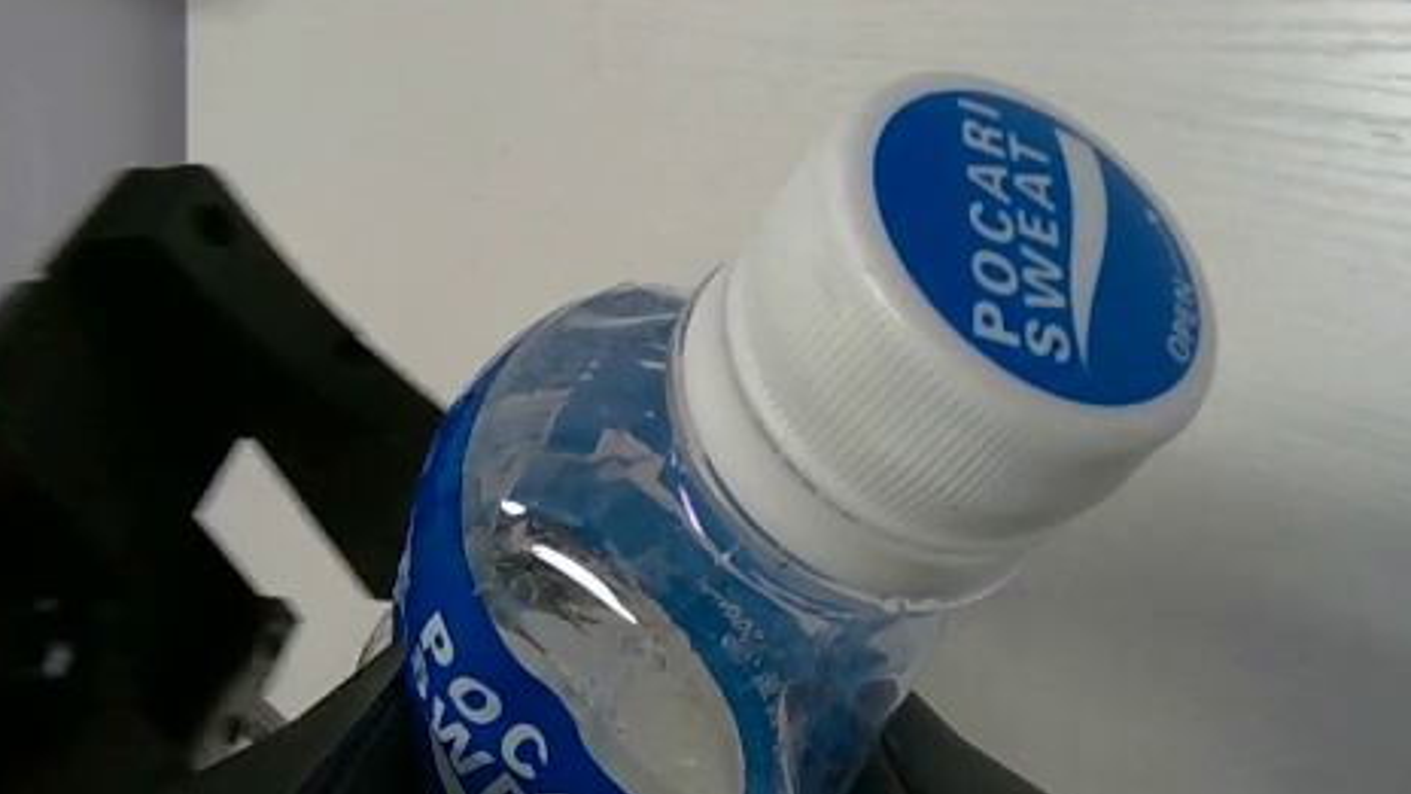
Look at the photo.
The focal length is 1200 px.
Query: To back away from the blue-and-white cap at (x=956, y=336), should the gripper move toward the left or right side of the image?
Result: left
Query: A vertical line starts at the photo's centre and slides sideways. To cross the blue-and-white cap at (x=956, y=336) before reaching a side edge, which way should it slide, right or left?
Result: right
